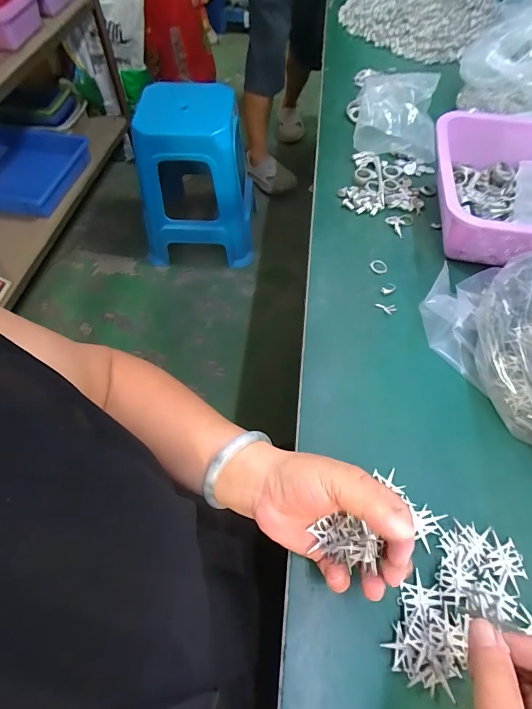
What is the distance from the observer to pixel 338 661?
257mm

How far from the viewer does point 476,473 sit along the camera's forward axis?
1.056ft

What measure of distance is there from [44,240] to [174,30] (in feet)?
3.130

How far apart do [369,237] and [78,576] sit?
45.1cm

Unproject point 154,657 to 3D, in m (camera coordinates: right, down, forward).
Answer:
(-0.051, 0.139, 0.166)

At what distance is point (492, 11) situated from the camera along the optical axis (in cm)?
74.5

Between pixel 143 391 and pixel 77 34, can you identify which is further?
pixel 77 34

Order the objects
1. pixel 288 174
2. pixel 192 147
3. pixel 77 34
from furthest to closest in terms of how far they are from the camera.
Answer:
1. pixel 288 174
2. pixel 77 34
3. pixel 192 147

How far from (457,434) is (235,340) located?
922 millimetres

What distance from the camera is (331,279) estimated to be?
0.434 meters

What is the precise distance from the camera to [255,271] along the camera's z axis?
144.3 centimetres

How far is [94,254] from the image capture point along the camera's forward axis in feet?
4.533

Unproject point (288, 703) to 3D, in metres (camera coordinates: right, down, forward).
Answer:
(0.015, 0.238, 0.246)

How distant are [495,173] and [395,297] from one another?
263 mm

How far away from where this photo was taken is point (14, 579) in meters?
0.143

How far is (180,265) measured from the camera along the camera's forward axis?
1372 millimetres

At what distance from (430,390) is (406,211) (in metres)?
0.266

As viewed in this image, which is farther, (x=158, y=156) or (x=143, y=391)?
(x=158, y=156)

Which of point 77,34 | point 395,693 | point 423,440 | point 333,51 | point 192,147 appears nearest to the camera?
point 395,693

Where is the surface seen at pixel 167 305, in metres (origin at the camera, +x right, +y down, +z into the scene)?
(-0.360, -0.177, 1.313)

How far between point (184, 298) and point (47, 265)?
526 mm

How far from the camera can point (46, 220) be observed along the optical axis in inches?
49.36

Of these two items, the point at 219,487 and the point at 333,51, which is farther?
the point at 333,51
